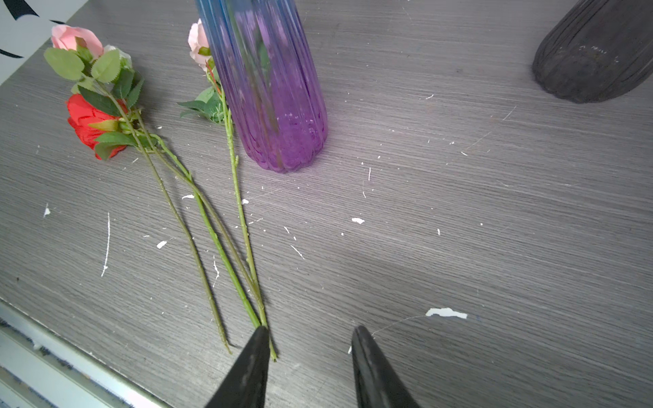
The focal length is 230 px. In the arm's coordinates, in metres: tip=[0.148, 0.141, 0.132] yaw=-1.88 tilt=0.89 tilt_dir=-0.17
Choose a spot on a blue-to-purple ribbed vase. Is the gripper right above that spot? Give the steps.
Blue-to-purple ribbed vase: at (255, 31)
Going straight down, the gripper lands at: (333, 323)
Error right in the image ≈ -0.039 m
Error up in the image ≈ 0.186 m
Image right, in the arm's axes = (cos(yaw), sin(yaw)) = (cos(-1.88), sin(-1.88)) = (-0.304, -0.953)
Image up, in the arm's axes = (-sin(yaw), cos(yaw)) = (0.953, -0.304)
Move = error right × image right + error up × image up = -0.039 × (-0.304, -0.953) + 0.186 × (0.953, -0.304) = (0.189, -0.019) m
New position = tip + move = (0.148, 0.141) + (0.189, -0.019) = (0.337, 0.122) m
Length of the move = √(0.189² + (-0.019)²) = 0.190 m
Lined up (within 0.02 m)? 0.190 ≥ 0.02, so no
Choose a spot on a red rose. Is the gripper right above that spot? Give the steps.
Red rose: at (85, 115)
Going straight down, the gripper lands at: (333, 323)
Error right in the image ≈ -0.314 m
Error up in the image ≈ 0.234 m
Image right, in the arm's axes = (cos(yaw), sin(yaw)) = (cos(-1.88), sin(-1.88)) = (-0.304, -0.953)
Image up, in the arm's axes = (-sin(yaw), cos(yaw)) = (0.953, -0.304)
Move = error right × image right + error up × image up = -0.314 × (-0.304, -0.953) + 0.234 × (0.953, -0.304) = (0.318, 0.228) m
New position = tip + move = (0.148, 0.141) + (0.318, 0.228) = (0.466, 0.369) m
Length of the move = √(0.318² + 0.228²) = 0.391 m
Lined up (within 0.02 m)? 0.391 ≥ 0.02, so no
